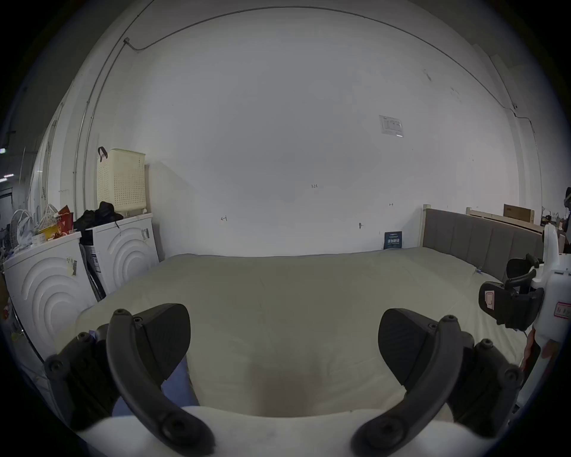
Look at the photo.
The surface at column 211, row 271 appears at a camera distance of 0.886 meters.
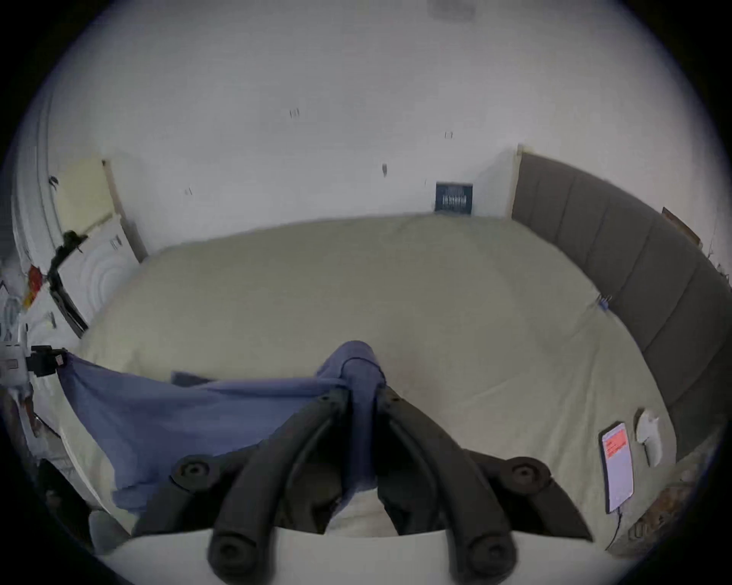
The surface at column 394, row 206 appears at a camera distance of 0.895 meters.
